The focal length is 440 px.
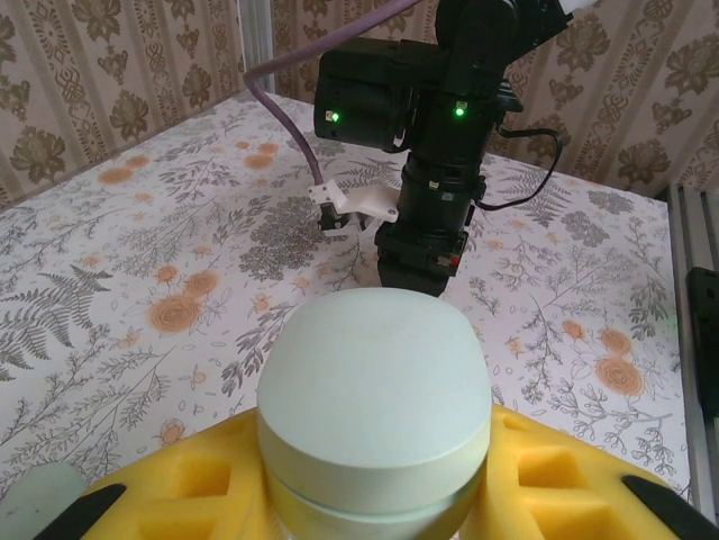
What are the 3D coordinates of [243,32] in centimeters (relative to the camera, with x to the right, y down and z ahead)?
(-21.6, -42.7, 77.9)

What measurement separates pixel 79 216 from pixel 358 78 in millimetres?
382

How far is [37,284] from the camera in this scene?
413 mm

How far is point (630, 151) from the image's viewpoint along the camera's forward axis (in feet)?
2.10

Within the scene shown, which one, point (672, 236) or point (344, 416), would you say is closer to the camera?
point (344, 416)

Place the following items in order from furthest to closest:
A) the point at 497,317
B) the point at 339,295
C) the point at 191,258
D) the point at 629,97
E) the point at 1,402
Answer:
the point at 629,97 > the point at 191,258 > the point at 497,317 > the point at 1,402 > the point at 339,295

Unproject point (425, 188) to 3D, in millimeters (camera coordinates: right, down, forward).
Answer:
(46, -61, 325)

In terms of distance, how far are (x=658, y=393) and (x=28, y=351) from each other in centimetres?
53.1

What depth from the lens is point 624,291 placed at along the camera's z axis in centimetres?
46.2

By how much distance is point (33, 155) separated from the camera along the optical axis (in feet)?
1.75

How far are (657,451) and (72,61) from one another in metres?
0.74

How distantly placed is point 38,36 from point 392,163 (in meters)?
0.45

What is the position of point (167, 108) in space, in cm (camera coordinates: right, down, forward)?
(-31.2, -25.9, 69.4)

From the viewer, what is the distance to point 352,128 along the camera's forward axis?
1.011 feet

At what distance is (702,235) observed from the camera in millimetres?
548

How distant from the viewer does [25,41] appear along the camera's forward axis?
0.49 metres

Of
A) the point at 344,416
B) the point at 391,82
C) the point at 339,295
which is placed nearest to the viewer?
the point at 344,416

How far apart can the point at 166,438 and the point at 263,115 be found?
0.55 meters

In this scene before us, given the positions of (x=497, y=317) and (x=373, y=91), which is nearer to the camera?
(x=373, y=91)

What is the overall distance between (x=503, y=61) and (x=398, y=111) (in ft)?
0.24

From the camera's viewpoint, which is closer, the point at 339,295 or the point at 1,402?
the point at 339,295

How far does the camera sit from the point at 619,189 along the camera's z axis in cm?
67.9

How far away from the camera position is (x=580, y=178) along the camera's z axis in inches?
27.45
